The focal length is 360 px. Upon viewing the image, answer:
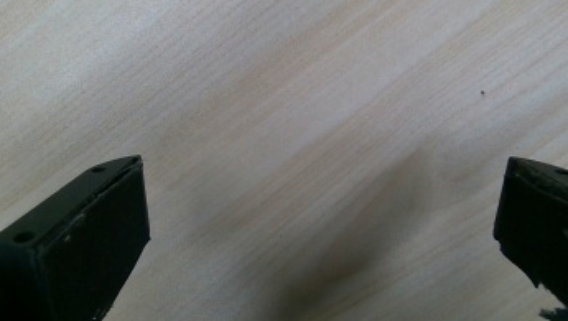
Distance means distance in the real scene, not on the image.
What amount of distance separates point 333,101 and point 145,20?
0.205ft

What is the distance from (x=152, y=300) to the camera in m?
0.118

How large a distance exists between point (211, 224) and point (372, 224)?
0.052 metres

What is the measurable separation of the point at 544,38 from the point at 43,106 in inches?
6.21

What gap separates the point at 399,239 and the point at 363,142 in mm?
34

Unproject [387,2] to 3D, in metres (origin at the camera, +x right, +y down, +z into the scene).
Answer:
(0.032, -0.049, 0.107)

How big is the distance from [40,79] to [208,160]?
0.057m

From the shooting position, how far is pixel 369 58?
109 mm

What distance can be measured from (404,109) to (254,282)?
2.89 inches

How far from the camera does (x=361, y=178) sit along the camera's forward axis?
0.114 m

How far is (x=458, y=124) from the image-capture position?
0.367ft

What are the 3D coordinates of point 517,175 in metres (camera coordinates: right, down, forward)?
(0.051, 0.003, 0.077)

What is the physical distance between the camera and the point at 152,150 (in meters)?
0.112

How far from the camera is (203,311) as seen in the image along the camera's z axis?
118 mm

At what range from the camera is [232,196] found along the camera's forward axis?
114 millimetres

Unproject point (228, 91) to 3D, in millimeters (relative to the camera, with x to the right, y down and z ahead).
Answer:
(-17, -21, 110)

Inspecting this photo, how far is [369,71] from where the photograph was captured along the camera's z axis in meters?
0.110

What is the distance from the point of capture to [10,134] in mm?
111
